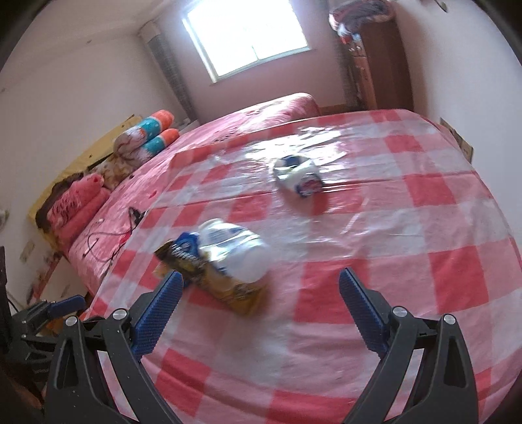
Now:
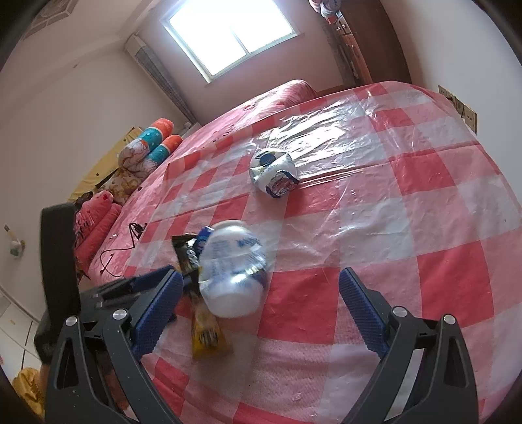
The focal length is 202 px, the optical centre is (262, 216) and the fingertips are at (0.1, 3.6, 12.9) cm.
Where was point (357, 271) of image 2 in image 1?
[382, 263]
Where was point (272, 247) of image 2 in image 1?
[302, 240]
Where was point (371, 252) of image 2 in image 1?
[393, 248]
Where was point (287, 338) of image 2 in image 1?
[324, 320]
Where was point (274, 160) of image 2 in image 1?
[299, 163]
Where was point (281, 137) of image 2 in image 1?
[301, 144]
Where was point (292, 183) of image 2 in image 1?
[319, 185]
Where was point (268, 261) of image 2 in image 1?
[299, 252]
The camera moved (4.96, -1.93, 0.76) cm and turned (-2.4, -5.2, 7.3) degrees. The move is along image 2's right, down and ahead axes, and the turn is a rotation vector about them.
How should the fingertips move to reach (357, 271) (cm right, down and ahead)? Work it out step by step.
Same point in image 1: (382, 263)
Lens distortion: too large to triangulate
Depth ≈ 12.5 cm
Right of the camera ≈ 6.5 cm
Down from the camera ≈ 3.8 cm
Offset = (right, down, depth) - fingertips = (6.5, 3.8, 12.5) - (0.1, 3.6, 12.9) = (6.4, 0.2, -0.4) cm
Between the fingers? no
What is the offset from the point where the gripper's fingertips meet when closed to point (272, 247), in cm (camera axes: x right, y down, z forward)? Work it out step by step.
Same point in image 1: (302, 240)
Lens distortion: small
With the camera's turn undone = (302, 240) rotated by (2.4, 5.2, -7.3) degrees = (323, 225)
Disparity in x = 323 - 272 = 51 px
Pixels from centre = 323 - 262 = 61 px
Depth = (focal length * move right - pixels from centre * move ahead) / disparity = (202 * 4.96 - 61 * 0.76) / 51 = (1001.92 - 46.36) / 51 = 955.56 / 51 = 18.7 cm
Right of the camera = (x - centre x) * depth / focal length = (272 - 262) * 18.7 / 202 = 0.9 cm
Down from the camera = (y - centre y) * depth / focal length = (247 - 216) * 18.7 / 202 = 2.9 cm
Offset = (right, down, depth) - fingertips = (0.9, 2.9, 18.7) - (0.1, 3.6, 12.9) = (0.8, -0.7, 5.8) cm
Between the fingers? no
